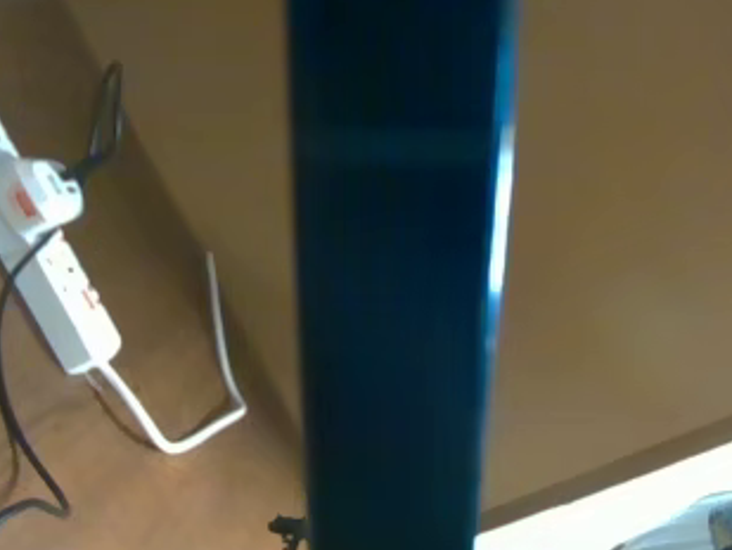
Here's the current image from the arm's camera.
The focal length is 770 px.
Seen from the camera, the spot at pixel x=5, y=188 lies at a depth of 0.534 m.
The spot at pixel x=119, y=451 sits 0.581 m from the camera.
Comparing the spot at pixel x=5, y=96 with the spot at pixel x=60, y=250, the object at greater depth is the spot at pixel x=5, y=96.
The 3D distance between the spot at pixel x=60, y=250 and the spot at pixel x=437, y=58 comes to 0.589 m.
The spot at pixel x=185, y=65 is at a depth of 0.948 m.
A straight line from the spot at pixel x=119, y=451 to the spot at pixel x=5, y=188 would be 0.205 m long.
